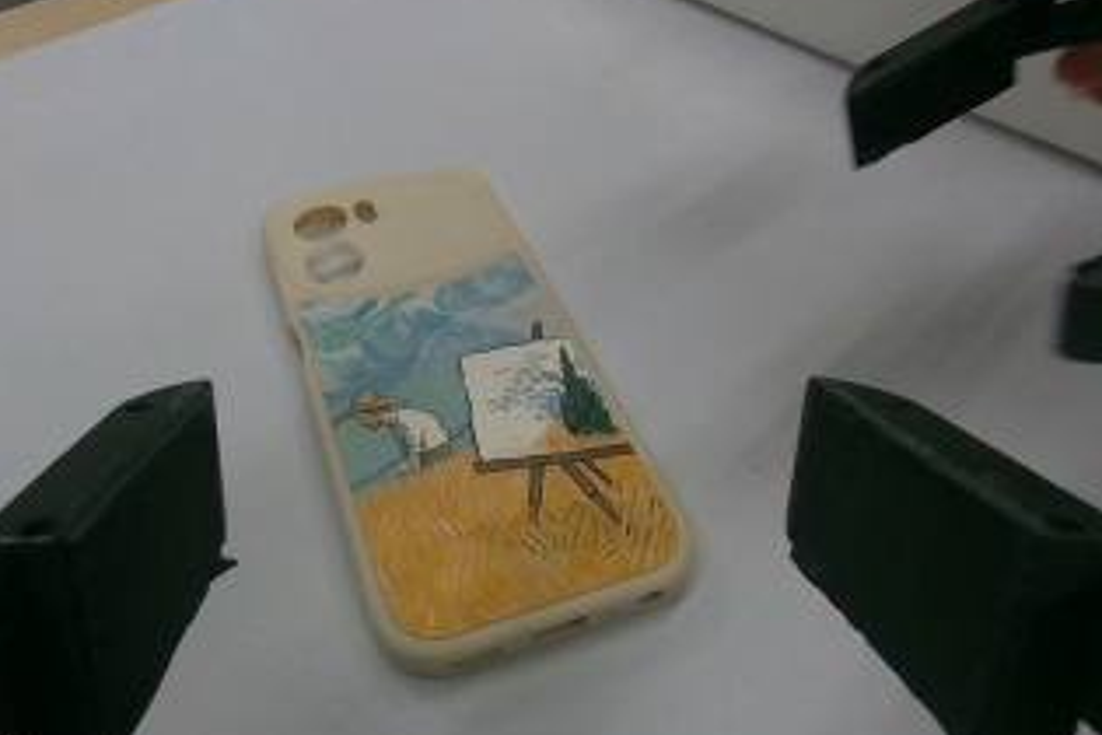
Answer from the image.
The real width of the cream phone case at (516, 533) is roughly 81mm.
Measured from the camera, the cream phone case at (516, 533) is 181mm away.
